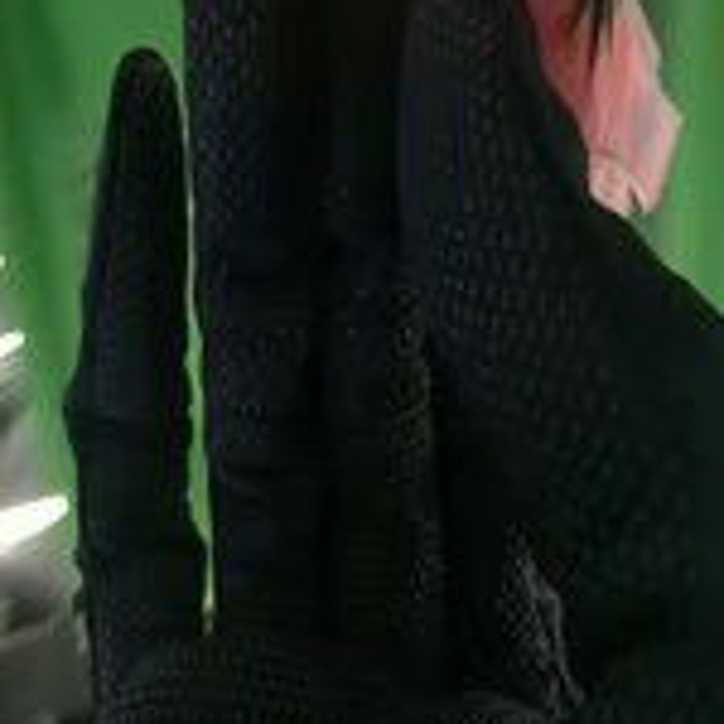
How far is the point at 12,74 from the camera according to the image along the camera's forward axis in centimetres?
116.5

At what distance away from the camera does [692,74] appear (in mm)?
1367

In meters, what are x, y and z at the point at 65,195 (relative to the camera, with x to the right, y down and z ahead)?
(-0.713, -0.225, 1.246)

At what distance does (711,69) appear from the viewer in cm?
137.1

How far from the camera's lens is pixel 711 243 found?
4.912ft

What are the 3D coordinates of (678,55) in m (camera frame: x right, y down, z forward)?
(0.739, -0.406, 1.346)

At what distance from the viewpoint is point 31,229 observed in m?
1.238

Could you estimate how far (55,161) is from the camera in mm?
1226

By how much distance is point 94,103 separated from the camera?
1.209 m

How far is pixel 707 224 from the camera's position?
148.2cm

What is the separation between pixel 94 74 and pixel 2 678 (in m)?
2.673

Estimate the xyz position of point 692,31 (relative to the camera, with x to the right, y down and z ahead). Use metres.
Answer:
(0.767, -0.434, 1.337)

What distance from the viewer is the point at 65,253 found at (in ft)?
4.171
